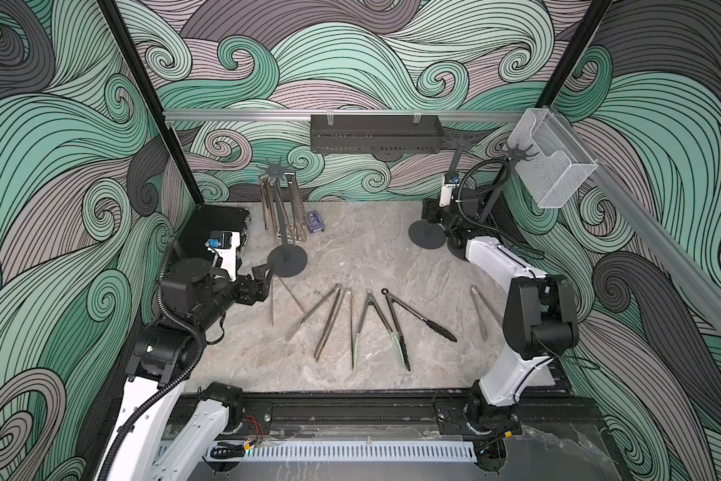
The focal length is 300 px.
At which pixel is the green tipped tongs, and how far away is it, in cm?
(370, 301), 94.9 cm
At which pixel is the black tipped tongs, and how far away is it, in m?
(393, 301), 0.952 m
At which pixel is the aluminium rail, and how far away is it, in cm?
(448, 114), 96.5 cm
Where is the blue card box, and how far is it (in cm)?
(315, 224), 114.4 cm
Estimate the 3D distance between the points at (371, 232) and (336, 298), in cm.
32.1
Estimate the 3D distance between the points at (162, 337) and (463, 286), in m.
0.879
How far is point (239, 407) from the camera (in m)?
0.666
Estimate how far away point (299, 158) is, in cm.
112.8
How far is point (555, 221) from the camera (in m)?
0.917
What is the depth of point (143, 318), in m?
0.908
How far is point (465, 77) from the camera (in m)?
0.898
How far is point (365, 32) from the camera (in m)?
0.806
